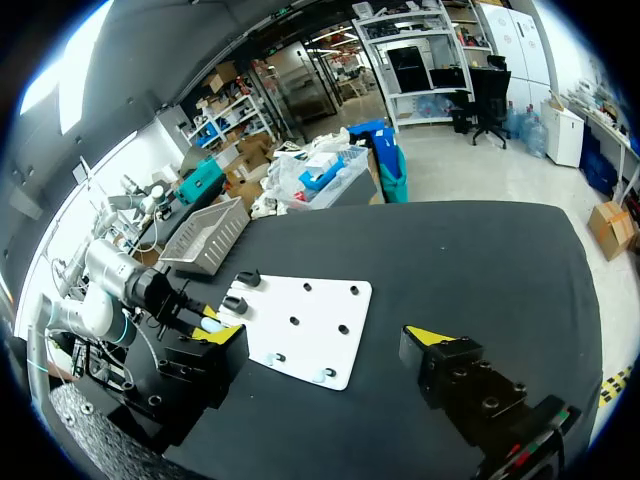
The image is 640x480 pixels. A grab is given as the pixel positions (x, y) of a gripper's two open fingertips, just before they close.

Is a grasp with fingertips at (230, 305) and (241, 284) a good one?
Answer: No

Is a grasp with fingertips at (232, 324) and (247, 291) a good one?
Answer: Yes

